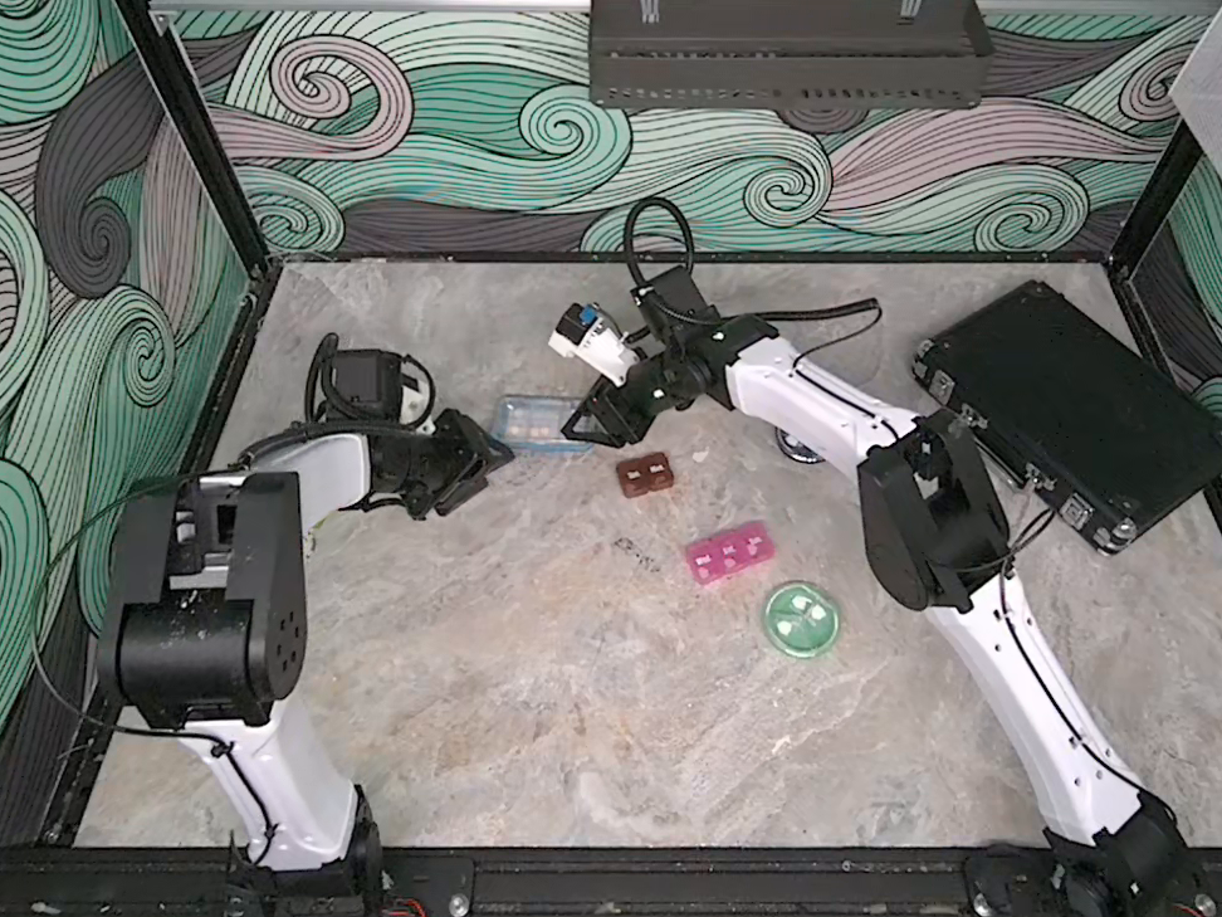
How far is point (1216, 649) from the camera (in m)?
0.897
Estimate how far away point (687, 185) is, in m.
1.199
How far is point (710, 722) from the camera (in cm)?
85.0
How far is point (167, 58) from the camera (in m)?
1.017
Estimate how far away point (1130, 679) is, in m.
0.884
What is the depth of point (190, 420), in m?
1.115
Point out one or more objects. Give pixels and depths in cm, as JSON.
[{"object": "pink pillbox", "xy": [712, 557], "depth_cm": 94.0}, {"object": "dark red pillbox", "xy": [644, 473], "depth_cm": 99.3}, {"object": "green round pillbox", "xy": [801, 620], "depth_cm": 89.8}, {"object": "black base rail", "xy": [73, 893], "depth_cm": 76.2}, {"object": "black flat case", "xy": [1106, 440], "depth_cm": 99.7}]
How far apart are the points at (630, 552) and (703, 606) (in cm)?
9.5
